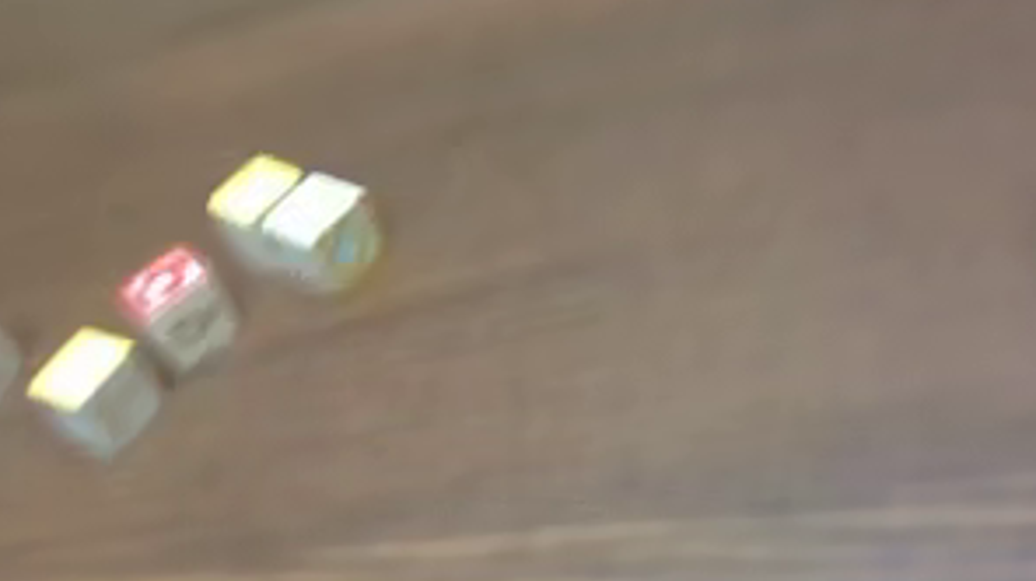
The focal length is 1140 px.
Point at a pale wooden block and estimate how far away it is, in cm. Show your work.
Position in the image: (176, 302)
Edge pixels: (149, 263), (211, 356)
Size in the image = sqrt((211 - 149)^2 + (356 - 263)^2) = 112 px
Real size: about 4.3 cm
Depth = focal length * real size / size in the image = 1140 * 4.3 / 112 = 43.8 cm
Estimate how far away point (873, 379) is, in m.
0.33
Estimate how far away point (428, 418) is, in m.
0.38
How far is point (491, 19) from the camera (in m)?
0.55
